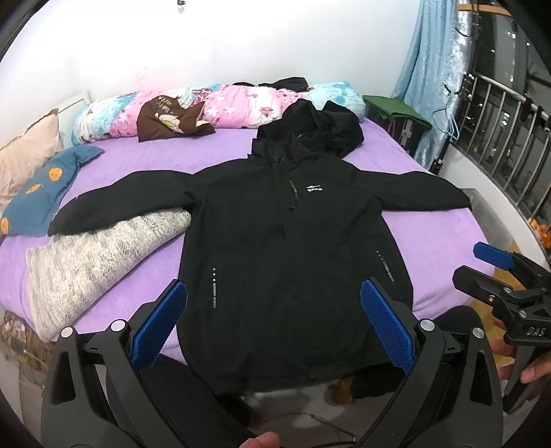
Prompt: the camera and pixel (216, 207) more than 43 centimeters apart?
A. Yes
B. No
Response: A. Yes

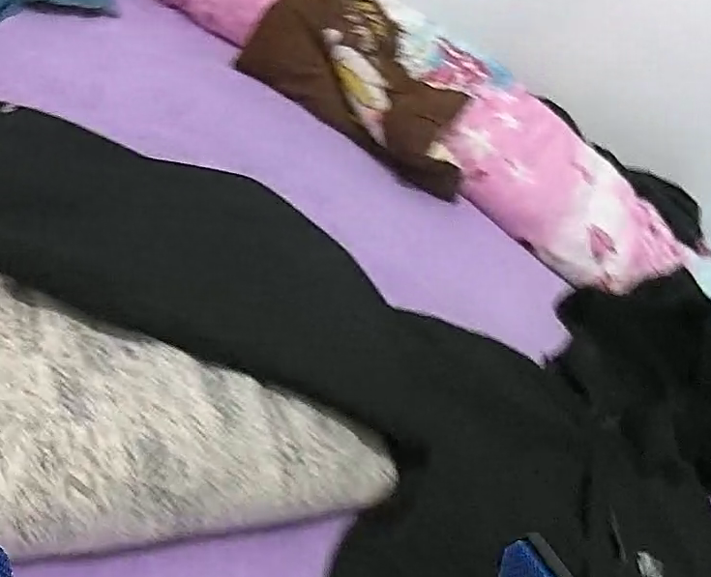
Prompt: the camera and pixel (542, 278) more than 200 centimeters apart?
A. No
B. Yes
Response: A. No

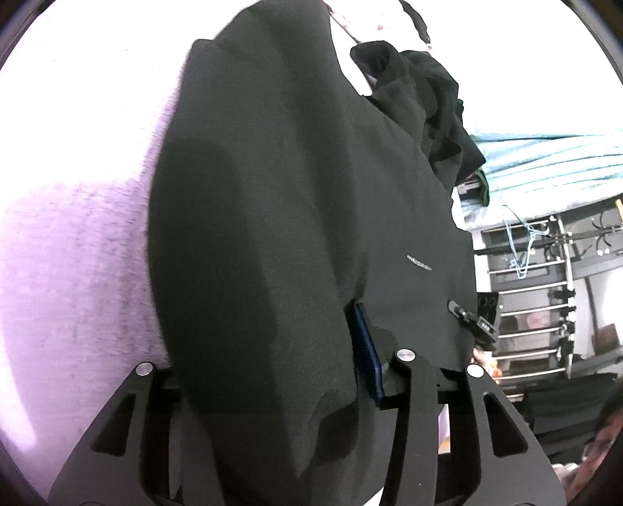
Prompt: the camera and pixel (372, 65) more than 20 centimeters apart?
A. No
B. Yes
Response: B. Yes

